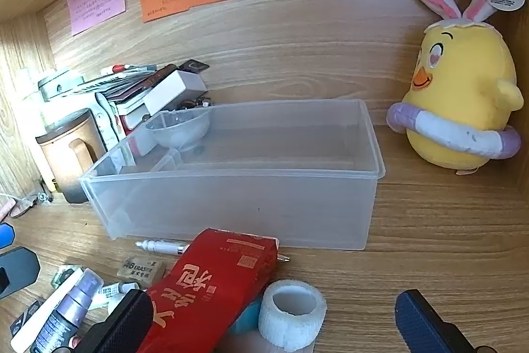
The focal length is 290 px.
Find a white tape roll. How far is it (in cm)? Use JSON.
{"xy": [290, 299], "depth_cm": 17.0}
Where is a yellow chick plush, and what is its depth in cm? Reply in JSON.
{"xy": [463, 96], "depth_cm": 21.2}
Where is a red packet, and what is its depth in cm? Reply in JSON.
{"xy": [223, 269], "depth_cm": 16.9}
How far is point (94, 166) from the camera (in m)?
0.24
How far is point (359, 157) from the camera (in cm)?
28.3
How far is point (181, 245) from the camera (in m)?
0.24
